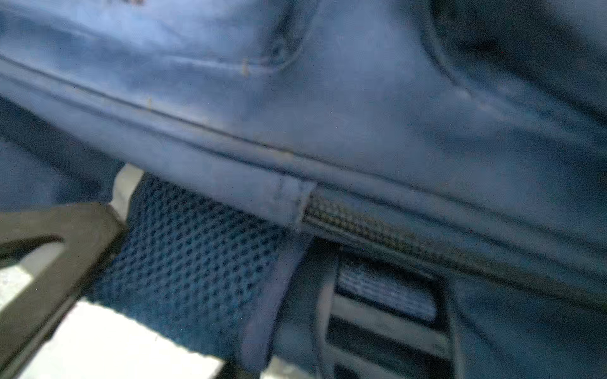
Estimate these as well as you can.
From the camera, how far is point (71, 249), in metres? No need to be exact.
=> 0.07
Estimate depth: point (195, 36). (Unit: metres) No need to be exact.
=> 0.05
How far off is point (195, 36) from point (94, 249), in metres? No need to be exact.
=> 0.07
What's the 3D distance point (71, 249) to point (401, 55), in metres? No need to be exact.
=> 0.11
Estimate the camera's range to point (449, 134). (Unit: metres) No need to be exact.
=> 0.05
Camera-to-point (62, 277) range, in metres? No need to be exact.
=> 0.06
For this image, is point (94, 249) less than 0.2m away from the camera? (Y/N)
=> Y
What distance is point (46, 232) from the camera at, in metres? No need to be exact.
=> 0.07
